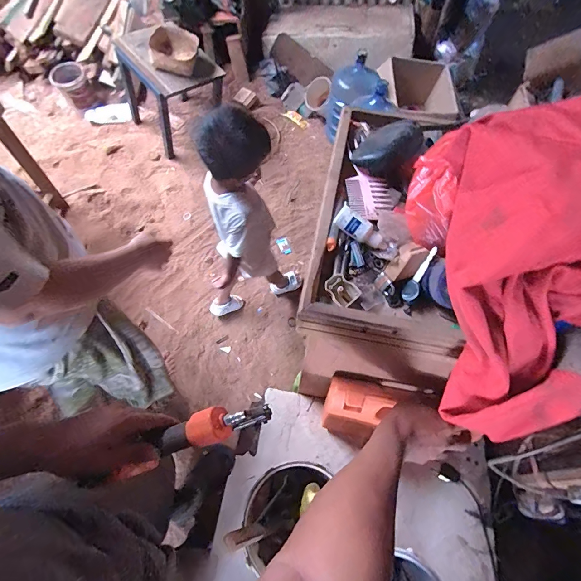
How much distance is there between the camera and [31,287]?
0.459 meters

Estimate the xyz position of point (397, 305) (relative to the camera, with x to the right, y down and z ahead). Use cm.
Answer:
(14.4, 2.0, 46.5)

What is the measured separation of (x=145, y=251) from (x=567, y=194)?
72.9cm

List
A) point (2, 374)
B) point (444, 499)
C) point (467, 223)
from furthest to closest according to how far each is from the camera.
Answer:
point (444, 499) > point (2, 374) > point (467, 223)

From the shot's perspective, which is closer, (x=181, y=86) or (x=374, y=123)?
(x=374, y=123)

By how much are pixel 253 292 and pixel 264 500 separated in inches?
43.48

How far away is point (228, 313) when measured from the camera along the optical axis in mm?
1572

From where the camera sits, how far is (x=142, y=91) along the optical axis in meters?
1.915

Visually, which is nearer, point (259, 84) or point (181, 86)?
point (181, 86)

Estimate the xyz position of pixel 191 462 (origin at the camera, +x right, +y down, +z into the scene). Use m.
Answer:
(-0.355, 0.615, 1.246)

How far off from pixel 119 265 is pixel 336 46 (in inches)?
75.27

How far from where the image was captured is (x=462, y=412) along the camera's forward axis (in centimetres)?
40.1

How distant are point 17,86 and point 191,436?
8.881ft

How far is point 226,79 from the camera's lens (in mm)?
2076

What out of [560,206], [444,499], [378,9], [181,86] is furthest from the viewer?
[378,9]

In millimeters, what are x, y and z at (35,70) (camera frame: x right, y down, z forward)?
(-1520, -1315, 2071)

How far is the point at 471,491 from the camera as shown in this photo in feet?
2.429

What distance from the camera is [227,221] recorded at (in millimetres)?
968

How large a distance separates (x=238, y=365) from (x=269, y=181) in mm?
1047

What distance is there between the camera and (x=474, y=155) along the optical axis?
15.35 inches

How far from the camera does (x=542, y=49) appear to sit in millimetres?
507

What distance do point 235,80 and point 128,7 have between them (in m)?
0.668

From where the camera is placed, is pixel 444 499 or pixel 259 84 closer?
pixel 444 499
